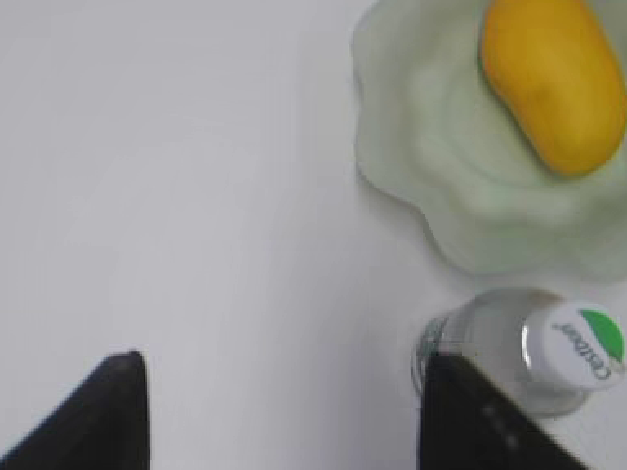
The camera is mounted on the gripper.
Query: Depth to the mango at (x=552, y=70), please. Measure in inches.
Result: It's 17.2 inches away.
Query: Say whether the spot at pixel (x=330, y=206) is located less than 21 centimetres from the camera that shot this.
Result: No
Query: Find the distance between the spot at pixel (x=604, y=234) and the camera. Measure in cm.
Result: The camera is 43.1 centimetres from the spot at pixel (x=604, y=234).
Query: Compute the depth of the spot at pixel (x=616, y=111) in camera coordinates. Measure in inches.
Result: 17.1 inches.
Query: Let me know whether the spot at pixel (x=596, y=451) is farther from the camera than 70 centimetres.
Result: No
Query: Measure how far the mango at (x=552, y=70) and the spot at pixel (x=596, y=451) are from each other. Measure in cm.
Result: Looks like 20.3 centimetres.
